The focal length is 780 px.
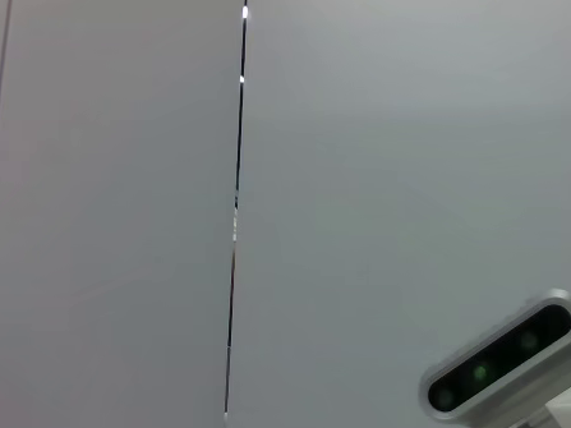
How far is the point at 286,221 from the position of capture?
2.996 feet

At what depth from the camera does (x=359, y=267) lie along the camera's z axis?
867mm

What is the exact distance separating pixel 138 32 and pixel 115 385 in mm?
337

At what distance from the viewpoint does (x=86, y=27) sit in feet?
2.25

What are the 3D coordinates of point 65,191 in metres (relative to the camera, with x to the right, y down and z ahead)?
(-0.177, -0.018, 0.637)

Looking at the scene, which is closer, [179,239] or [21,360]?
[21,360]

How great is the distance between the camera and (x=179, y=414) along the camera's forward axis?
77.6 cm

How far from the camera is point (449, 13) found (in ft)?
3.01

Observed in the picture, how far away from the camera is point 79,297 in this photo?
0.64 metres

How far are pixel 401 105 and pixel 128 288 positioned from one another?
391 millimetres

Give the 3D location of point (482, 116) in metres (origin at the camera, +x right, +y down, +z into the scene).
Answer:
(0.219, -0.108, 0.868)

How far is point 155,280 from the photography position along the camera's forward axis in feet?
2.48

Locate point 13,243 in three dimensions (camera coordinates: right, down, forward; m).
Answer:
(-0.197, 0.022, 0.573)

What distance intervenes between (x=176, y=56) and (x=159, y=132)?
0.324 ft

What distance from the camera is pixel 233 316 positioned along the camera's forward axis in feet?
2.94

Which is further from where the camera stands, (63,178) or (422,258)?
(422,258)

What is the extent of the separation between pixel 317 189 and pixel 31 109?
1.268 ft

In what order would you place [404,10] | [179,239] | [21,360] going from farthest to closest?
[404,10]
[179,239]
[21,360]

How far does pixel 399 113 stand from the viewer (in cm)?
90.5

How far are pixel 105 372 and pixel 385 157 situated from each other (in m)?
0.41

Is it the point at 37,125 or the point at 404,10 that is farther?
the point at 404,10

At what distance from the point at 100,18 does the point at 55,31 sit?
2.84 inches

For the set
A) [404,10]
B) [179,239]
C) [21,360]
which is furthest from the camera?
[404,10]
